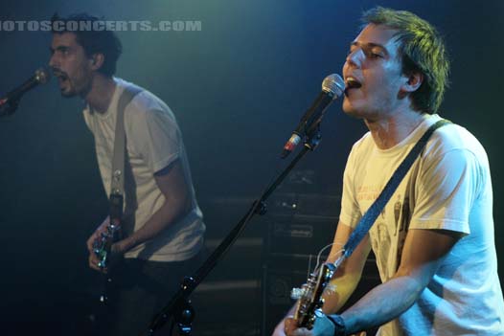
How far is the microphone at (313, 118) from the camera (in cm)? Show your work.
Edge pixels: (335, 73), (285, 156)
Physical size parallel to the image plane ≈ 34.1 cm
Size in the image = √((335 − 285)² + (156 − 73)²) = 97 px
Focal length ≈ 740 px
Distance from the camera = focal length × physical size / size in the image = 740 × 34.1 / 97 = 260.1 cm
